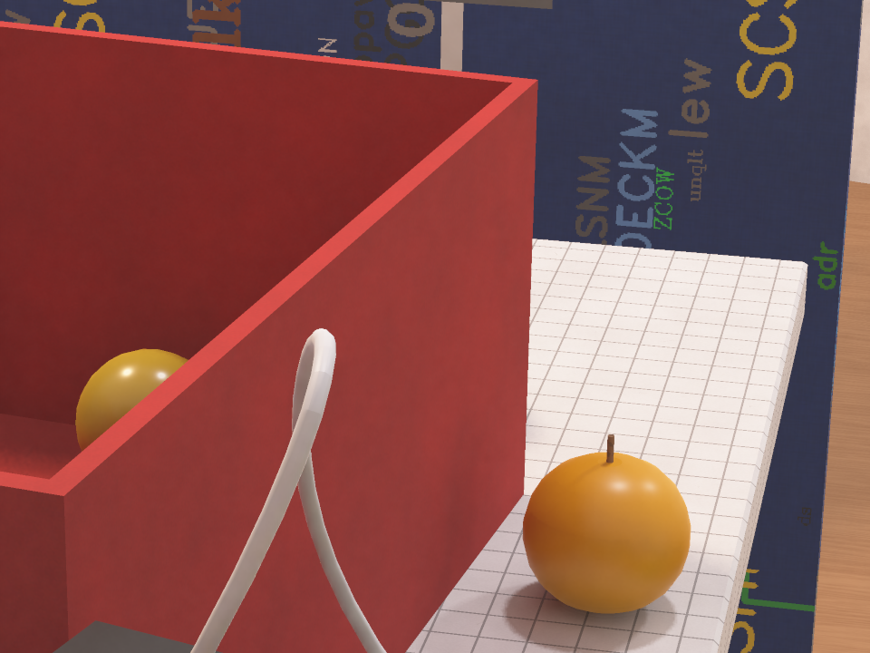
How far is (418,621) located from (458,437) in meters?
0.068

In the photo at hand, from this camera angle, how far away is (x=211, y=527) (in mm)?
742

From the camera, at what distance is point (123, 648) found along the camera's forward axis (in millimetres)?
619

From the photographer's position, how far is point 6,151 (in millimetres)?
1076

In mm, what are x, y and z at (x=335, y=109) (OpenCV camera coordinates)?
(-38, -83, 1023)

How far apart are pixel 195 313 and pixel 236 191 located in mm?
56

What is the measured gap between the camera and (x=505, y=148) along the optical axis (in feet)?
3.184

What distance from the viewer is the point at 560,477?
952 millimetres

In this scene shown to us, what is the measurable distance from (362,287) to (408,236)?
0.142 ft

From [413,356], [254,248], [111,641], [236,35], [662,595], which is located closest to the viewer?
[111,641]

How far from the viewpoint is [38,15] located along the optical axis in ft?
5.078

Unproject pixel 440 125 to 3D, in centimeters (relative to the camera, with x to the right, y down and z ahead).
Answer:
(0.2, -7.6, 101.1)

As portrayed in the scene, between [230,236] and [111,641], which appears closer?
[111,641]

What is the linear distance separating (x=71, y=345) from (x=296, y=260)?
11.1cm

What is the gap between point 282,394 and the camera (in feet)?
2.564

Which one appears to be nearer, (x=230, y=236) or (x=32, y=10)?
(x=230, y=236)

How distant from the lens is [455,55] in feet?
4.937

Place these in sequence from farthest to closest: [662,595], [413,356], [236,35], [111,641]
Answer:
[236,35]
[662,595]
[413,356]
[111,641]

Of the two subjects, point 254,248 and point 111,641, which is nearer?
point 111,641

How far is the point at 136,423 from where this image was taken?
0.688 m

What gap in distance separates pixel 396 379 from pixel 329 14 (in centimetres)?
65.8

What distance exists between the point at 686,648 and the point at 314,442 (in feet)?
0.639

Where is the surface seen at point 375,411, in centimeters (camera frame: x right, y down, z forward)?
(-1.9, 2.7, 86.7)
